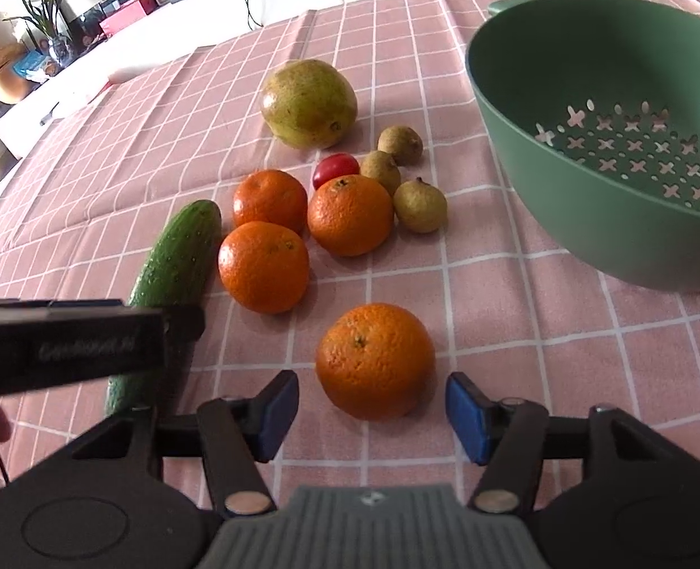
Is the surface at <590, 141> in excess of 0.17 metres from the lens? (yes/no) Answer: Yes
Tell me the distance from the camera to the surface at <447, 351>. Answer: 0.180 metres
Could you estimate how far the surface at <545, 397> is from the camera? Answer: 0.155 metres
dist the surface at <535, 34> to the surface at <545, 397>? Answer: 0.195 metres
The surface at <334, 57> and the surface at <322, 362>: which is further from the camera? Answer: The surface at <334, 57>
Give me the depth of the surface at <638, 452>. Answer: 0.066 metres
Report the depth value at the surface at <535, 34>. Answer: 0.195 metres
